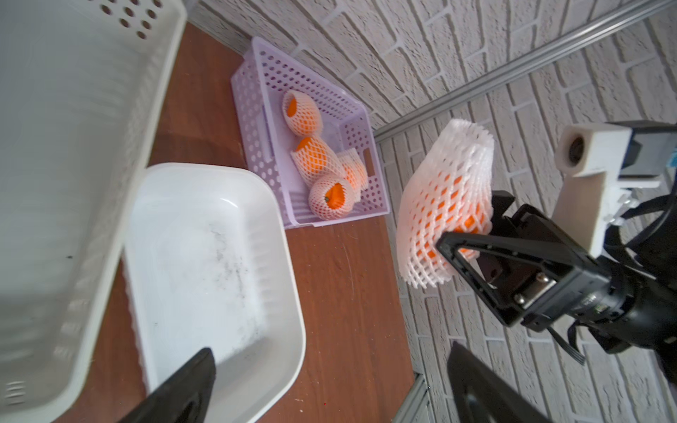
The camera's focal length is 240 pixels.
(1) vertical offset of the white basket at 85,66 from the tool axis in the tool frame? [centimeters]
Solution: In the gripper's own frame, the vertical correction needed to align with the white basket at 85,66 is 10.8 centimeters up.
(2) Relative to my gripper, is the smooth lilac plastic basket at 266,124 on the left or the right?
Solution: Looks like left.
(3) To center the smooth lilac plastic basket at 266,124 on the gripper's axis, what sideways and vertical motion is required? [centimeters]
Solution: You'd move 8.9 centimeters to the left and 4.9 centimeters up.
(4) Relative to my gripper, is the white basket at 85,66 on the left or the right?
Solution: Looks like left.
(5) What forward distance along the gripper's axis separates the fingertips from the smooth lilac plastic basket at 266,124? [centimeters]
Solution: 27.5 centimeters ahead.
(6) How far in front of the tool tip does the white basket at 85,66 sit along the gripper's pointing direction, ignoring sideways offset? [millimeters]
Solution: Looks like 215 millimeters.
